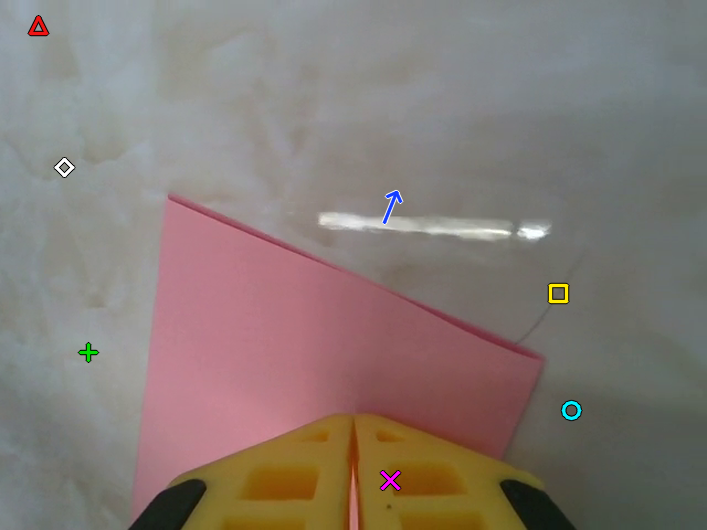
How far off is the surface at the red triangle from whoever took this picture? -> approx. 0.124 m
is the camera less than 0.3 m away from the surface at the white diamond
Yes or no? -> yes
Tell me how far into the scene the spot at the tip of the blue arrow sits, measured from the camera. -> approx. 0.080 m
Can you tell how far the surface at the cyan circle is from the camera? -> approx. 0.071 m
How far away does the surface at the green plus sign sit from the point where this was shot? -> approx. 0.138 m
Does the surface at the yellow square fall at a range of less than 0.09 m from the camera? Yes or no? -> yes
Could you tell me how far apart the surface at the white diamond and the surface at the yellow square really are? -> approx. 0.137 m
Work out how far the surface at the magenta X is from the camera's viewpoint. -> approx. 0.064 m
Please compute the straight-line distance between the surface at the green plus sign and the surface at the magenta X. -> approx. 0.117 m
